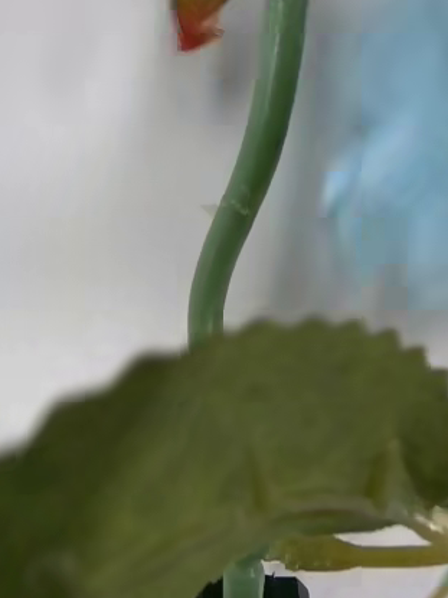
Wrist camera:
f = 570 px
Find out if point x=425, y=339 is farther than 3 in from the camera Yes
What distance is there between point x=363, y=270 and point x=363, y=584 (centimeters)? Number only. 9.7
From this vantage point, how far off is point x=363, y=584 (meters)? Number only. 0.171
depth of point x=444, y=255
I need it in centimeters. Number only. 16.2
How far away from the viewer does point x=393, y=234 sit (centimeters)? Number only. 15.9
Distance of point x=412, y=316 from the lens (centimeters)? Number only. 16.3
